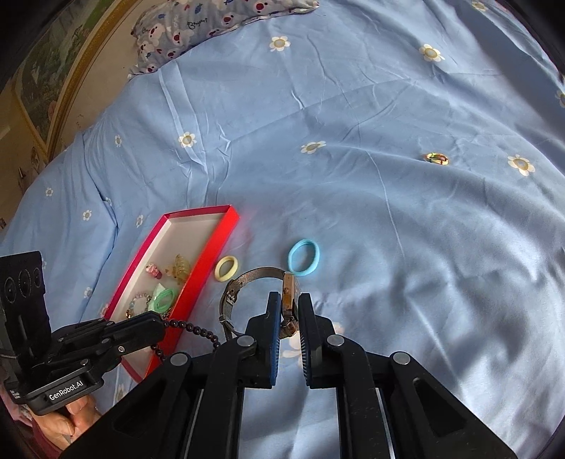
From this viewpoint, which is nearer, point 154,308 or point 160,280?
point 154,308

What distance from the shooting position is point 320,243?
0.731 feet

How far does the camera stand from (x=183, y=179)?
50.7 centimetres

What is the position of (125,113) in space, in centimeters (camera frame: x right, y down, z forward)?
(-50.3, -39.9, 44.4)

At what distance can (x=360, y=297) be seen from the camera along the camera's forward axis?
169 mm

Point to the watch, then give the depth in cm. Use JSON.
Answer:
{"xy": [288, 293], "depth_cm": 12.2}

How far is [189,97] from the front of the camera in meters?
0.425

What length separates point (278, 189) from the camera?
0.297 metres

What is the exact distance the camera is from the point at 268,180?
13.34 inches

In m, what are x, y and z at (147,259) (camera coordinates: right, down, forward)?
(-0.290, 0.035, 0.382)

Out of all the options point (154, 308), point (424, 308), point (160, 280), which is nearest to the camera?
point (424, 308)

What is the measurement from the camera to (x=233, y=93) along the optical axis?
0.413 m

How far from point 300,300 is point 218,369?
0.060 meters

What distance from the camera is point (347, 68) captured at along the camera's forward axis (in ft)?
1.043

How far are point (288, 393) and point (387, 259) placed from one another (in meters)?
0.138

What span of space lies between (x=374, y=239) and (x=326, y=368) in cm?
14.8

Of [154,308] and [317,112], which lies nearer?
[154,308]

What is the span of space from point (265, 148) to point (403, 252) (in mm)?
351

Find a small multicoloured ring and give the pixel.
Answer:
(437,158)
